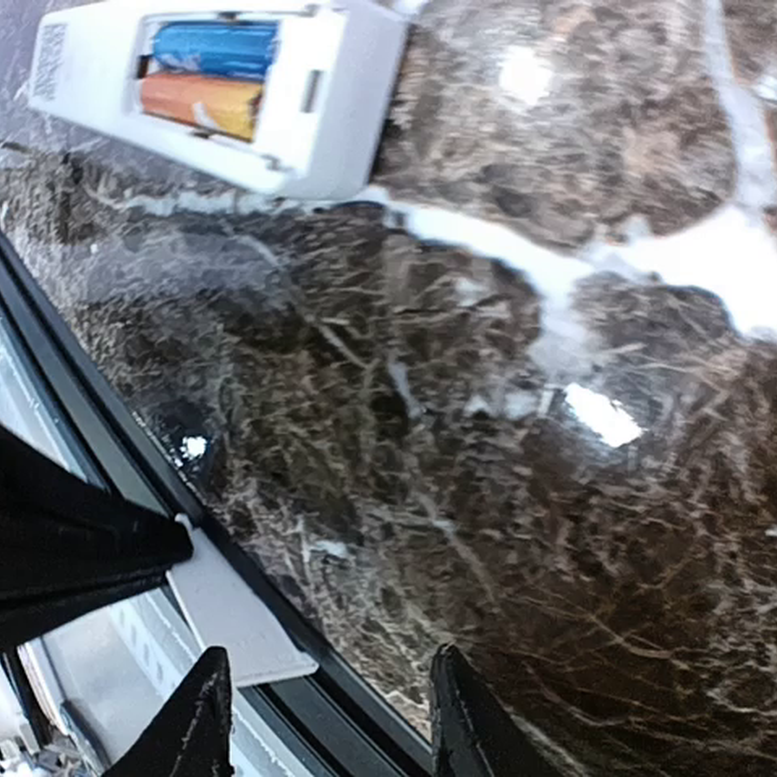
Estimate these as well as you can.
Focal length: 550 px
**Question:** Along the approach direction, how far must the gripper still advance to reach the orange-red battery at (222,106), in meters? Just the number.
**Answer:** 0.037

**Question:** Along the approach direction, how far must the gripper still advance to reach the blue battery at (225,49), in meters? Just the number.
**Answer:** 0.040

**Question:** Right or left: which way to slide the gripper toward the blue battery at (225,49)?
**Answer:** left

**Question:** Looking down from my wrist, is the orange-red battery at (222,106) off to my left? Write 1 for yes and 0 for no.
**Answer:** 1

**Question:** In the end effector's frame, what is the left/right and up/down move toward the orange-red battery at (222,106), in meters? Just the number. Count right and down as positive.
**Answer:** -0.019, -0.094

